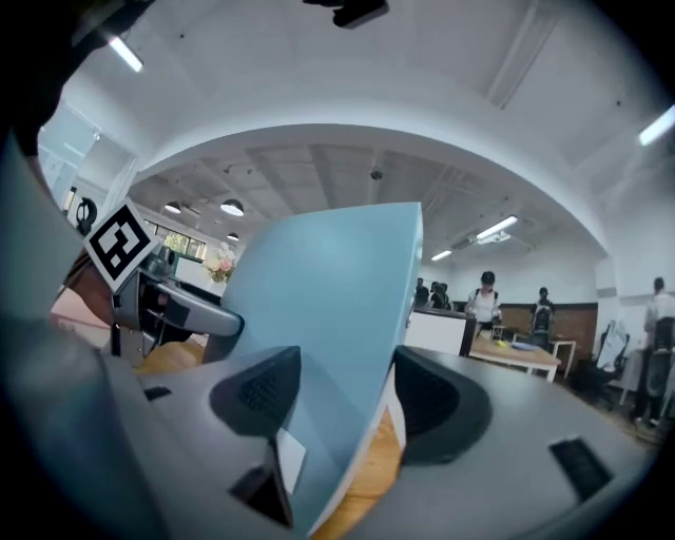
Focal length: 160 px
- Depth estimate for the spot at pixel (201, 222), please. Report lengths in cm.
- 441.2 cm
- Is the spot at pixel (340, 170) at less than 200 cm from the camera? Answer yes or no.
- no
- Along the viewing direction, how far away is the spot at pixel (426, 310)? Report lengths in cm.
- 67.1 cm
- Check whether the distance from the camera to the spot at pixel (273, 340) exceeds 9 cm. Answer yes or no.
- yes
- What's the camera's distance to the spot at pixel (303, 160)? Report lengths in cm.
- 297.2 cm
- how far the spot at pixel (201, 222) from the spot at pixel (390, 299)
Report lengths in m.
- 6.868 m
